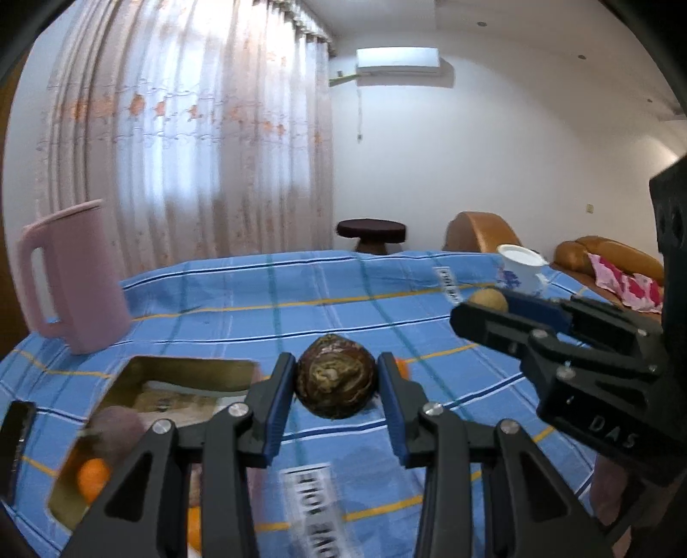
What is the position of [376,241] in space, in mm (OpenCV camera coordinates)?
(331, -431, 2116)

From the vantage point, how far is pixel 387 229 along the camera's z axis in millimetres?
2056

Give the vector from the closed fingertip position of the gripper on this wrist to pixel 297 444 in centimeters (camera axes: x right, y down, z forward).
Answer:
(-3.1, 8.8, 5.7)

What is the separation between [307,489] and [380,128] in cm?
271.6

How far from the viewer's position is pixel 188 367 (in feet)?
0.712

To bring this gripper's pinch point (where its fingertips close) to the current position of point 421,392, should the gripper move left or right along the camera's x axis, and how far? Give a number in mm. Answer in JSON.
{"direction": "right", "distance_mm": 32}

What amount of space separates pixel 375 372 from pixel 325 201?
2469mm

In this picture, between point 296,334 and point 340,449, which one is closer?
point 340,449

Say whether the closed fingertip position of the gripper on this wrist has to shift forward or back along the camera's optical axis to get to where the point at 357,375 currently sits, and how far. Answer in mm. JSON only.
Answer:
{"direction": "back", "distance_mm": 25}

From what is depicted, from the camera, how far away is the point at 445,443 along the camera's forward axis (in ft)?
0.200

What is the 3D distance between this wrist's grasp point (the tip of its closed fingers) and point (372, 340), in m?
0.206

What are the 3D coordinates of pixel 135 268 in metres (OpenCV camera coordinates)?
(-0.816, -0.102, 0.836)

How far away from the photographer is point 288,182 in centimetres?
186.5

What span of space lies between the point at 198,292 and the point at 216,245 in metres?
1.064

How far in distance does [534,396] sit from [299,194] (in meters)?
2.102

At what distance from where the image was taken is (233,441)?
2.47 inches

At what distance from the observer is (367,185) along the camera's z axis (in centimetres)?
243.6

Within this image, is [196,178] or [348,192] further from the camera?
[348,192]

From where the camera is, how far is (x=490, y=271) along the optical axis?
0.487m

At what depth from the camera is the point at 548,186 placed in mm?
1827

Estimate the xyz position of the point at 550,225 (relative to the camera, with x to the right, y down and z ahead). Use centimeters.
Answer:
(219.2, -70.0, 195.6)

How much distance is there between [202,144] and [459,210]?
222.9 cm

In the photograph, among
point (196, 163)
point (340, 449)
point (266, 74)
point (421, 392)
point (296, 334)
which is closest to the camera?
point (421, 392)

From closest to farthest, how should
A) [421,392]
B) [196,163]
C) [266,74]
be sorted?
[421,392], [196,163], [266,74]

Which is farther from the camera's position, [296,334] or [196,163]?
[196,163]

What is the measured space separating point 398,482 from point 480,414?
0.109 meters

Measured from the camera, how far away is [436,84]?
1.804 metres
